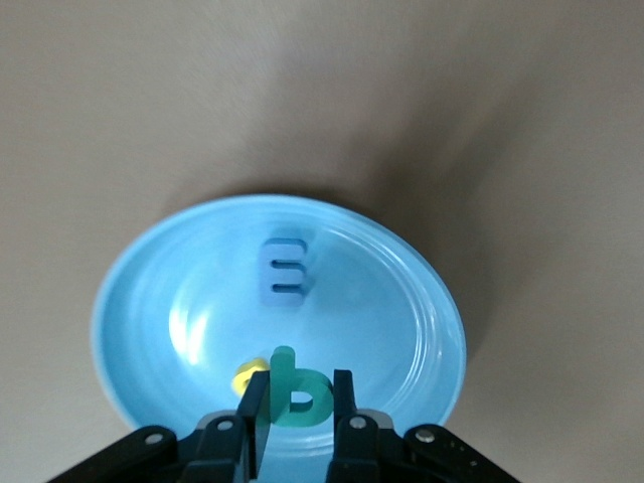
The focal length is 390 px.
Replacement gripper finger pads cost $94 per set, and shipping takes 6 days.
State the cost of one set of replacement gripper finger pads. $94
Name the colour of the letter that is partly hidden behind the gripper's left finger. Yellow
Distance of pixel 560,399 from the lens? Approximately 246 mm.
What's the camera's distance to pixel 271,209? Looks like 183 mm.
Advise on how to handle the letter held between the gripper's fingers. Keep a steady but gentle grip on it so that it doesn't slip or get squashed.
Which of pixel 618,276 or pixel 155,68 is the shorter distance from the camera? Pixel 155,68 sits closer.
What depth does the camera see the blue plate at 141,302 at? 213 mm from the camera.
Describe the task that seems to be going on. The gripper seems to be placing letters in a dish or picking them out of it.
